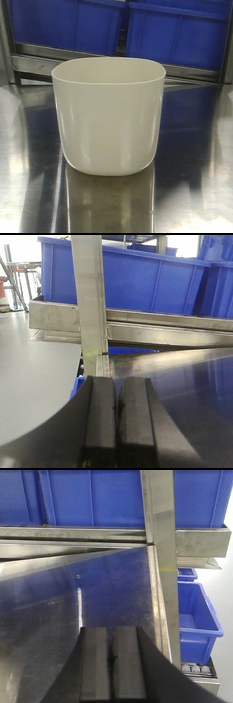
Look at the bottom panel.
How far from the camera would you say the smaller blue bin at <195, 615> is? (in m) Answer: About 1.23 metres.
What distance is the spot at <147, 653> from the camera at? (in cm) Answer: Somewhere near 9 centimetres.
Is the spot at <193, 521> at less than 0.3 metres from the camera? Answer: no
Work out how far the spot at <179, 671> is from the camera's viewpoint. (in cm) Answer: That's 8 centimetres.
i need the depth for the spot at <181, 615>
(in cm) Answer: The camera is 129 centimetres from the spot at <181, 615>.
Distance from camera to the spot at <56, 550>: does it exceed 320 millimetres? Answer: yes
